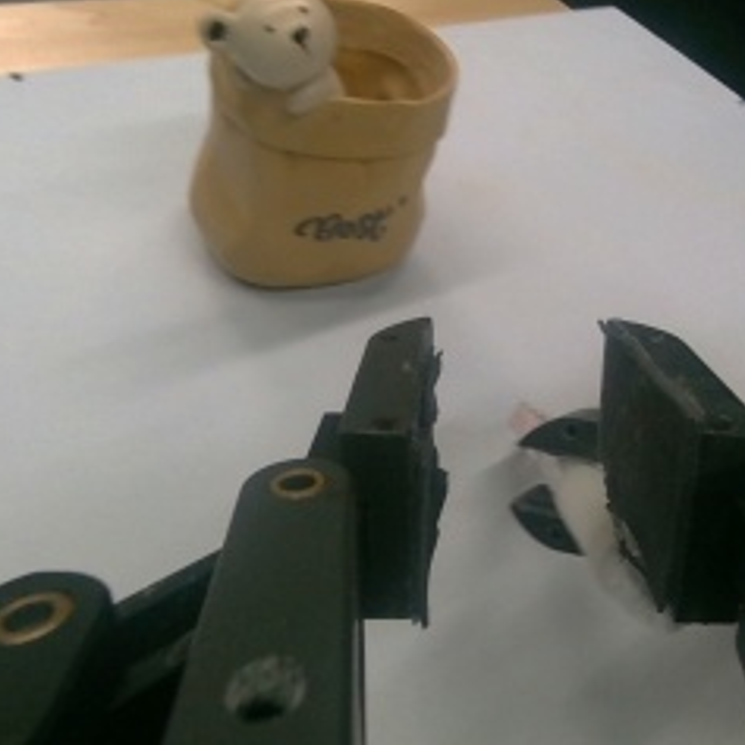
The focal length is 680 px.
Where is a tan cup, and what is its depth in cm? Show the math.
Pixel: (309, 205)
Opposite edges: (213, 127), (427, 161)
Size in the image = √((427 − 213)² + (161 − 127)²) = 217 px
Real size ≈ 6.8 cm
Distance from the camera = focal length × real size / size in the image = 680 × 6.8 / 217 = 21.3 cm
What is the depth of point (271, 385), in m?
0.222
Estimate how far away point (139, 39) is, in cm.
36.9
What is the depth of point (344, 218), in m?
0.225
